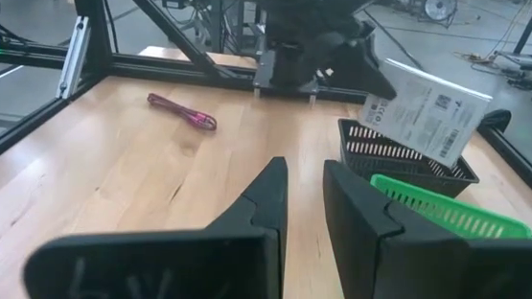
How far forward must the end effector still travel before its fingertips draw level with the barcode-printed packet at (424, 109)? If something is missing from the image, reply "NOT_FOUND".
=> 9.6 inches.
